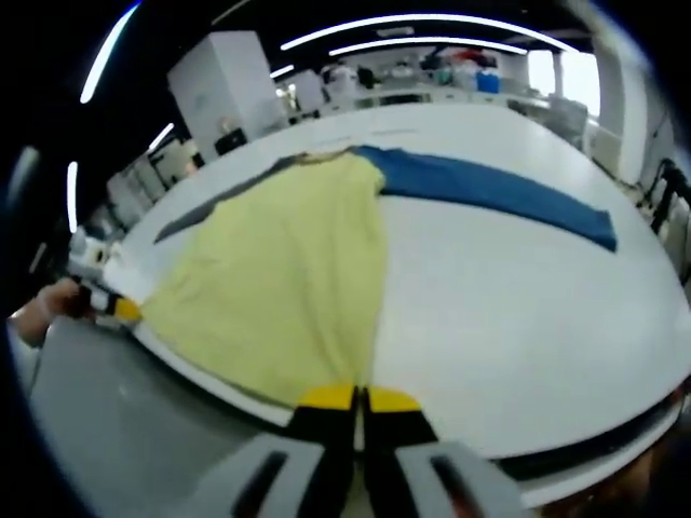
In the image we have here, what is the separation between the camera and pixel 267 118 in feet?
7.026

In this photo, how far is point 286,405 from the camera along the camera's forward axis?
0.120 meters

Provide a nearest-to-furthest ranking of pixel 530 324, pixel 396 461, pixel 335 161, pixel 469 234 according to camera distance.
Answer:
pixel 396 461 < pixel 530 324 < pixel 469 234 < pixel 335 161

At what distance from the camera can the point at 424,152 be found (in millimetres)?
327

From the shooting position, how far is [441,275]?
0.525 ft

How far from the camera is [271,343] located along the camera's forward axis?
15.2 cm

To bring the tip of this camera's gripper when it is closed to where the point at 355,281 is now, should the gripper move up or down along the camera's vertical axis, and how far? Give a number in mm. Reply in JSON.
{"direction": "up", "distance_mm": 54}

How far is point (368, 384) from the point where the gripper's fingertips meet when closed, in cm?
1.0

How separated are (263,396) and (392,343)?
9.2 cm

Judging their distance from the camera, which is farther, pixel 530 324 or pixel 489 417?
pixel 530 324

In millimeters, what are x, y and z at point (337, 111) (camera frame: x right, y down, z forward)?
(-206, -1808, 1926)

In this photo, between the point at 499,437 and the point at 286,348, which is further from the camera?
the point at 286,348

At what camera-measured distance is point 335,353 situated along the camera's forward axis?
0.136 m

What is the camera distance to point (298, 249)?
212mm

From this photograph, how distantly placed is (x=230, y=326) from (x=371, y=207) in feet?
0.585

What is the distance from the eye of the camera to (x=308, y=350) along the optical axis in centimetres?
14.2

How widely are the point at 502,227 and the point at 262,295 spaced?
0.753 feet

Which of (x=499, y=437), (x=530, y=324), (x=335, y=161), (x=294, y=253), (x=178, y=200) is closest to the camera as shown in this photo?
(x=499, y=437)

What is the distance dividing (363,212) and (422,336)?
14.1cm

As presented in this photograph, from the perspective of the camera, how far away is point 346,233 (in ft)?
0.680

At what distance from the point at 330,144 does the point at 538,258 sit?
0.517 meters

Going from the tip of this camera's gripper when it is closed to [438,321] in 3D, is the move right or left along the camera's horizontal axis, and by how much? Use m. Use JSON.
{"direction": "right", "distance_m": 0.042}

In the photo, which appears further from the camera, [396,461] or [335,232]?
[335,232]

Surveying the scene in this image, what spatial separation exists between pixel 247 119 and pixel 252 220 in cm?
290.6

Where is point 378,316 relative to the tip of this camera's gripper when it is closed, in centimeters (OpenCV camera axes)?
(0.3, -3.1, 2.2)

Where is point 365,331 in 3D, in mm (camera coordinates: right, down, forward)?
(6, 33, 141)

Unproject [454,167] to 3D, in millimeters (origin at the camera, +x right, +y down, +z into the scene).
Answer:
(137, -158, 269)
